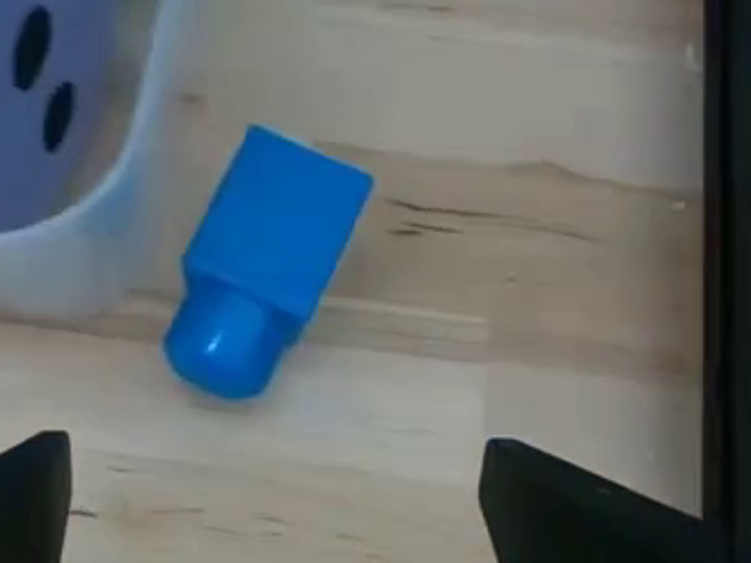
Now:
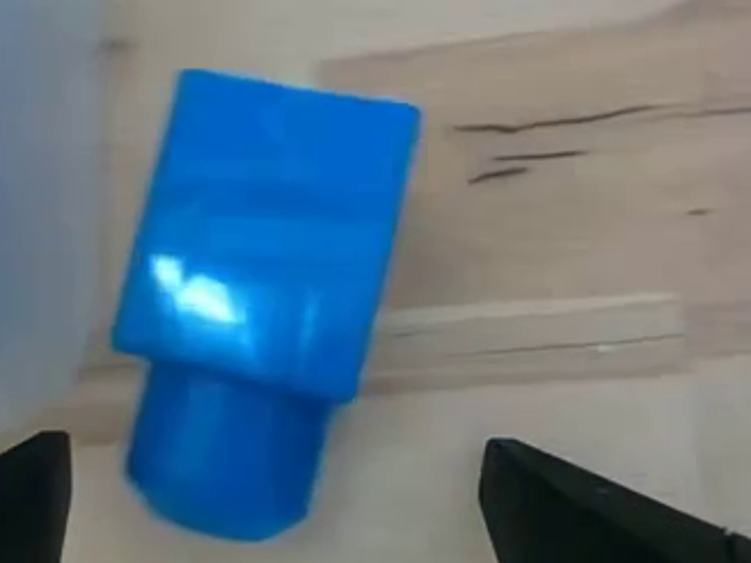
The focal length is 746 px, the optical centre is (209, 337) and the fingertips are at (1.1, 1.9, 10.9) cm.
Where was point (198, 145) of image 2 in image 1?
[251, 165]
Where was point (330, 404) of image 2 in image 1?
[296, 322]
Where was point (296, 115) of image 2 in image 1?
[306, 163]
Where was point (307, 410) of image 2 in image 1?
[281, 325]
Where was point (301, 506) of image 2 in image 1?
[262, 385]
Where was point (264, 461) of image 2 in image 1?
[250, 347]
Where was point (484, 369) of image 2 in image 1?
[371, 339]
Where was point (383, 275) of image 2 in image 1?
[337, 260]
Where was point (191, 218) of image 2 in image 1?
[241, 203]
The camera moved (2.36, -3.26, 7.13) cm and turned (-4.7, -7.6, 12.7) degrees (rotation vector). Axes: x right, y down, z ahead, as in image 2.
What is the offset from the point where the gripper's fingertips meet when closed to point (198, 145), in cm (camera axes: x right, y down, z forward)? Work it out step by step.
In image 1: (251, 165)
Lens distortion: small
Corrected for the turn = (251, 165) rotated by (4.7, 7.6, -12.7) degrees = (305, 80)
Disparity in x = 305 - 198 = 107 px
Pixels from centre = 305 - 209 = 96 px
Depth = (focal length · move right - pixels from centre · move ahead) / disparity = (746 · 2.36 - 96 · 7.13) / 107 = (1760.56 - 684.48) / 107 = 1076.08 / 107 = 10.1 cm
Right of the camera = (x - centre x) · depth / focal length = (198 - 209) · 10.1 / 746 = -0.1 cm
Down from the camera = (y - centre y) · depth / focal length = (145 - 337) · 10.1 / 746 = -2.6 cm
Offset = (right, down, depth) - fingertips = (-0.1, -2.6, 10.1) - (1.1, 1.9, 10.9) = (-1.2, -4.5, -0.8) cm
Between the fingers? no
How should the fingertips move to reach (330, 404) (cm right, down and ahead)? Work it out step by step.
In image 1: (296, 322)
Lens distortion: small
Corrected for the turn = (296, 322) rotated by (4.7, 7.6, -12.7) degrees = (386, 229)
Disparity in y = 229 - 404 = -175 px
Pixels from centre = 229 - 337 = -108 px
Depth = (focal length · move down - pixels from centre · move ahead) / disparity = (746 · (-3.26) - (-108) · 7.13) / (-175) = (-2431.96 - (-770.04)) / (-175) = -1661.92 / (-175) = 9.5 cm
Right of the camera = (x - centre x) · depth / focal length = (330 - 209) · 9.5 / 746 = 1.5 cm
Down from the camera = (y - centre y) · depth / focal length = (404 - 337) · 9.5 / 746 = 0.9 cm
Offset = (right, down, depth) - fingertips = (1.5, 0.9, 9.5) - (1.1, 1.9, 10.9) = (0.4, -1.0, -1.4) cm
Between the fingers? maybe
